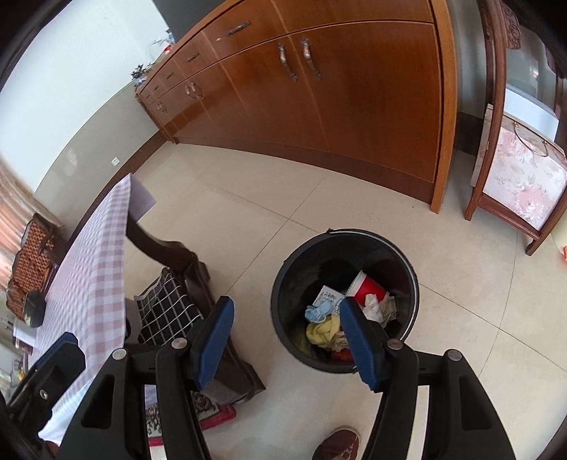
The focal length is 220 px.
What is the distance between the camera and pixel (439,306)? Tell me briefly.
0.441m.
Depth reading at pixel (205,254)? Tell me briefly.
Pixel (205,254) sits about 0.832m away.
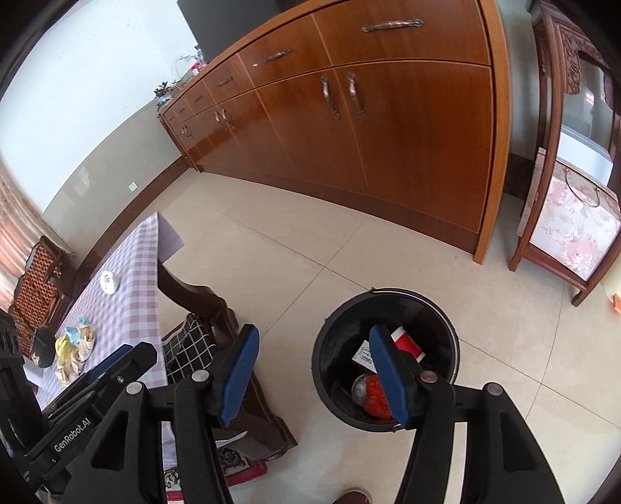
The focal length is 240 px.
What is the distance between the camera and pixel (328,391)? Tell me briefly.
0.350m.
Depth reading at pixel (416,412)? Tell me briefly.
Pixel (416,412) sits about 0.062m away.
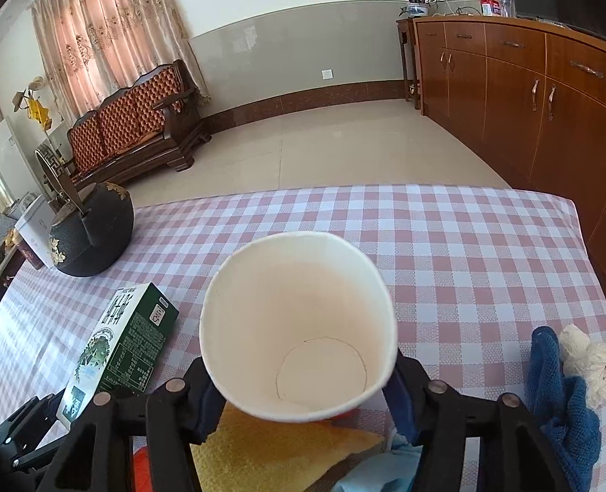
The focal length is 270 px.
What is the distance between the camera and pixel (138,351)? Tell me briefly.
0.149m.
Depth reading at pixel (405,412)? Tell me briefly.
Pixel (405,412) sits about 0.065m away.
